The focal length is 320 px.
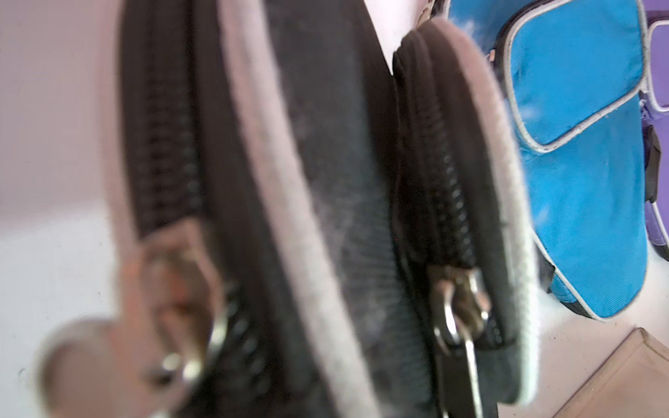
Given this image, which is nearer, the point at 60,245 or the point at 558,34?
the point at 60,245

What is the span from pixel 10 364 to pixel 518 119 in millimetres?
266

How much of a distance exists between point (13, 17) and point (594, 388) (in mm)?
432

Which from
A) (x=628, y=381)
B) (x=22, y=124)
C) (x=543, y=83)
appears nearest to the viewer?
(x=22, y=124)

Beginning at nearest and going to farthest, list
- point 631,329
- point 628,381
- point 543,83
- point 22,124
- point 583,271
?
1. point 22,124
2. point 543,83
3. point 583,271
4. point 628,381
5. point 631,329

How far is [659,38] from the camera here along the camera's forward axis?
273 millimetres

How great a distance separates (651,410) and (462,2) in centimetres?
32.4

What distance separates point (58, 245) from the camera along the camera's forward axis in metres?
0.150

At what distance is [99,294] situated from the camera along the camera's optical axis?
0.154 meters

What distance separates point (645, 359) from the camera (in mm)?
253

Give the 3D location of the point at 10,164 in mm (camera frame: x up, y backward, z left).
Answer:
(16, -147, 124)

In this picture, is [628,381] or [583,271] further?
[628,381]

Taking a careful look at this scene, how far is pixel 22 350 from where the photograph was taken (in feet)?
0.476

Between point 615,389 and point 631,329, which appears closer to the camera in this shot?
point 615,389

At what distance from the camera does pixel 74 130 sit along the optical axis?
0.154 m

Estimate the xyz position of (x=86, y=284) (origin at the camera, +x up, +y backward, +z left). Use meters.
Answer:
(-0.031, -0.152, 0.103)

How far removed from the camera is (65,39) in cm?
15.4

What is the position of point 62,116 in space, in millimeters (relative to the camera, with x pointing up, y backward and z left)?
(35, -153, 110)

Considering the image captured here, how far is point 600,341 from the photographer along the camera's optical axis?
0.872ft

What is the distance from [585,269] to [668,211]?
174 mm

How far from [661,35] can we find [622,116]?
0.137 meters

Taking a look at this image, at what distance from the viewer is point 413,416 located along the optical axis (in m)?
0.067
